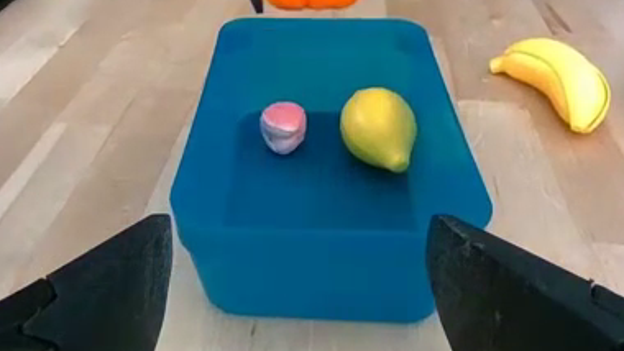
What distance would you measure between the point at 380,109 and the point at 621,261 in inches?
5.59

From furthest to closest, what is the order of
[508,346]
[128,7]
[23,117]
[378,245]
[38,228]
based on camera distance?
[128,7] → [23,117] → [38,228] → [378,245] → [508,346]

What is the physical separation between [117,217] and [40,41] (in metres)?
0.255

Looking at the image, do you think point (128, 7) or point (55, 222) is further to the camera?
point (128, 7)

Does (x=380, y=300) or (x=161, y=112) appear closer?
(x=380, y=300)

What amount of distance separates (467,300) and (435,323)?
16.5cm

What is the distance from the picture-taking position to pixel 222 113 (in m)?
0.312

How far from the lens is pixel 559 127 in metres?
0.372

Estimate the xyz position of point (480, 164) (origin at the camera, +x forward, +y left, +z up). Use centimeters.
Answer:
(33.8, -10.1, 0.7)

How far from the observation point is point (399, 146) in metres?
0.306

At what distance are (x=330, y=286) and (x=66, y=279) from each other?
16.0 cm

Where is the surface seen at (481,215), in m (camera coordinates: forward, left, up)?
(0.213, -0.064, -0.015)

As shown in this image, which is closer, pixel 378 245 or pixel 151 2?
pixel 378 245

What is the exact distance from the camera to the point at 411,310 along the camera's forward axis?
9.23 inches

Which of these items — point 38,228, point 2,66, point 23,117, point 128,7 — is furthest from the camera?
point 128,7

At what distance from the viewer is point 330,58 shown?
0.350 meters

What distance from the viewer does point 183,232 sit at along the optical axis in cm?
19.7

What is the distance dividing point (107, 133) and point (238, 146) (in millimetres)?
94

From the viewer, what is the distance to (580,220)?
30.5 cm

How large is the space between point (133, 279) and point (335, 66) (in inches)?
11.45

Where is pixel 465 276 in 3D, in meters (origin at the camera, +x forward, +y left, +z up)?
(0.093, -0.025, -0.017)

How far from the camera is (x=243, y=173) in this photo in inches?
12.58

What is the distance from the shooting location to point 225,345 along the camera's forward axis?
0.235 m
